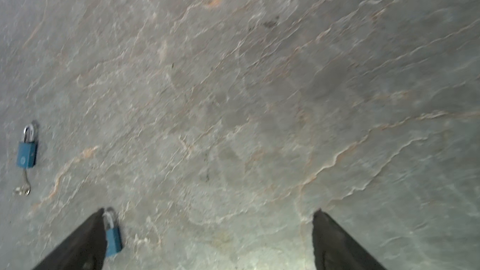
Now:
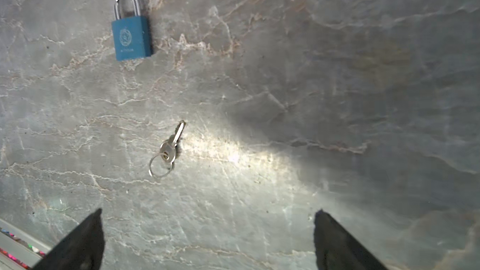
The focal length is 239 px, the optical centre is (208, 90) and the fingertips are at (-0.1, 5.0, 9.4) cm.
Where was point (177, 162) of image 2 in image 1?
out of view
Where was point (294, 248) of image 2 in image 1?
out of view
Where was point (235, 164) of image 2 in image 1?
out of view
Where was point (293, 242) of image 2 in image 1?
out of view
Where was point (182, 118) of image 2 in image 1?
out of view
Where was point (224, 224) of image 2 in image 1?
out of view
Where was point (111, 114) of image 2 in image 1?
out of view
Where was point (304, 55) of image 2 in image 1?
[191, 241]
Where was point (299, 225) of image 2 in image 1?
out of view
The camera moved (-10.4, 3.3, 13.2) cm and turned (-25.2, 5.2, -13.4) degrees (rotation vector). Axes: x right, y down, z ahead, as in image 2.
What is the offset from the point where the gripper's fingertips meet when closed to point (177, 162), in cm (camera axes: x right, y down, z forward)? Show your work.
Same point in image 1: out of view, so can't triangulate
Estimated depth ≈ 16.2 cm
Right of the camera ≈ -2.1 cm
Down from the camera ≈ 4.6 cm
Offset = (right, down, depth) − fingertips = (-2.1, 4.6, 16.2) − (-0.1, 5.0, 9.4) = (-2.0, -0.4, 6.8) cm
Between the fingers? no
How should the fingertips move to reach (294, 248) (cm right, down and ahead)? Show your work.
Same point in image 1: out of view, so can't triangulate
Estimated depth ≈ 13.7 cm
Right of the camera ≈ 4.9 cm
Down from the camera ≈ 8.5 cm
Offset = (right, down, depth) − fingertips = (4.9, 8.5, 13.7) − (-0.1, 5.0, 9.4) = (5.0, 3.5, 4.3) cm
Between the fingers? no
